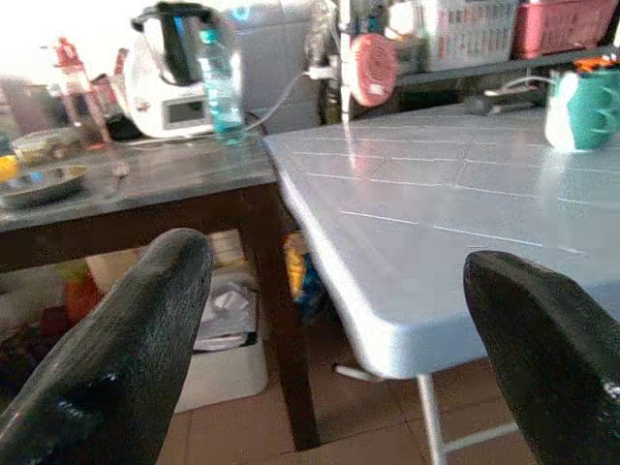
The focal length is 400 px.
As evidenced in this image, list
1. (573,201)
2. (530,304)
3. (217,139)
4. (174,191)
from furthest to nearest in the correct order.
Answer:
(217,139), (174,191), (573,201), (530,304)

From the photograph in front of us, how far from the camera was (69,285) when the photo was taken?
1.22 metres

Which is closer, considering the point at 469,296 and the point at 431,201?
the point at 469,296

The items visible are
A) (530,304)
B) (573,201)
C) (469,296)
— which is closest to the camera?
(530,304)

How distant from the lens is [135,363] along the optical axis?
0.202 feet

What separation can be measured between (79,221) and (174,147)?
1.144 ft

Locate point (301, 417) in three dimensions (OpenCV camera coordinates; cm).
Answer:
(-3.0, 44.9, 92.7)

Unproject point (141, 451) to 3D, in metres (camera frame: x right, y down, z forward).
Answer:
(-0.029, 0.038, 0.066)

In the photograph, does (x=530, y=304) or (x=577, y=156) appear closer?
(x=530, y=304)

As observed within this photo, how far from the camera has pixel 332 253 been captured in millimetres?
362

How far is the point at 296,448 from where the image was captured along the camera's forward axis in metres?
0.97

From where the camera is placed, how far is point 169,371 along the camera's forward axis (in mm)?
74

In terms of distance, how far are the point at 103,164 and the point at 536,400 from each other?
3.121 feet

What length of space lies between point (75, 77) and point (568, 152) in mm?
1114

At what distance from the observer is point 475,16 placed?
93.0 centimetres

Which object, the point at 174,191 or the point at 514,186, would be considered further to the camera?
the point at 174,191

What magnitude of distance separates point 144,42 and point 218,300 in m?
0.72

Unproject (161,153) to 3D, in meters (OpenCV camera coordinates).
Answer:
(-0.344, -0.168, 0.880)

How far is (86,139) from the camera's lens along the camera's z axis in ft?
3.48

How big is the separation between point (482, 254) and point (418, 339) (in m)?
0.18

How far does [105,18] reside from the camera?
1.11 m

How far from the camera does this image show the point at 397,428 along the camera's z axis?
987mm

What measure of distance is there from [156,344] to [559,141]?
2.032ft
